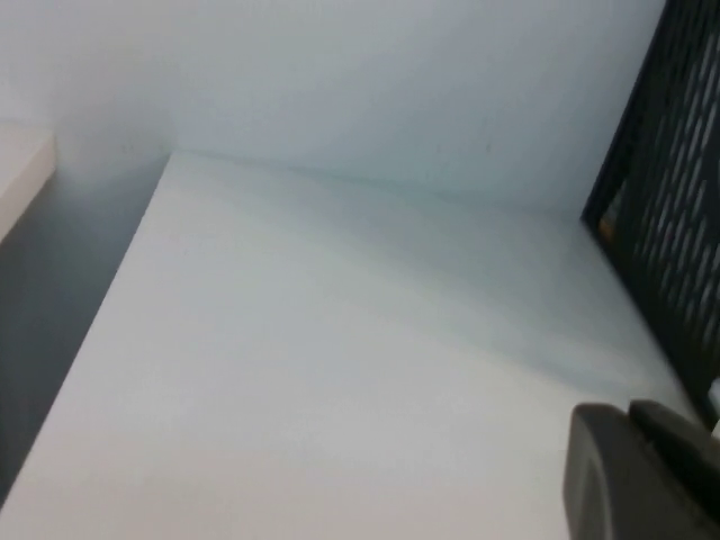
* **pixel (x=465, y=329) distance to camera:** 449 mm
* **pixel (x=504, y=484) distance to camera:** 347 mm
* **pixel (x=111, y=206) distance to camera:** 595 mm
* **pixel (x=56, y=200) distance to camera:** 587 mm
* **pixel (x=410, y=272) distance to camera:** 491 mm
* **pixel (x=25, y=47) distance to camera:** 517 mm
* **est. distance pixel (x=504, y=484) to pixel (x=410, y=272):** 184 mm
